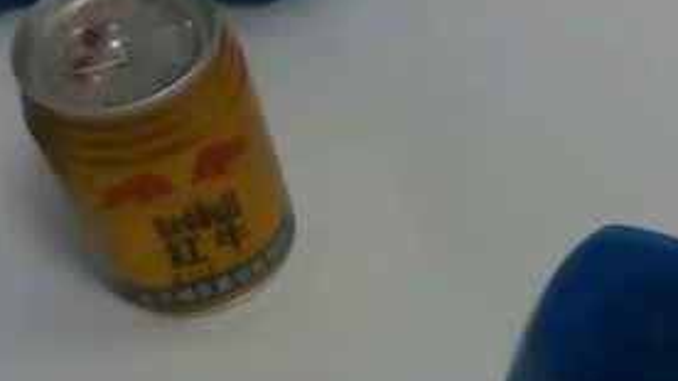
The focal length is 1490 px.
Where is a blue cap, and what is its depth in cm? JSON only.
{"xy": [652, 347], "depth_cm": 25.9}
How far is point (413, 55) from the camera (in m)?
0.547
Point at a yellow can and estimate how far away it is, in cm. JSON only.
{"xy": [138, 97], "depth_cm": 41.9}
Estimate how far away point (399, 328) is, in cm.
47.1
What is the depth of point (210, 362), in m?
0.467
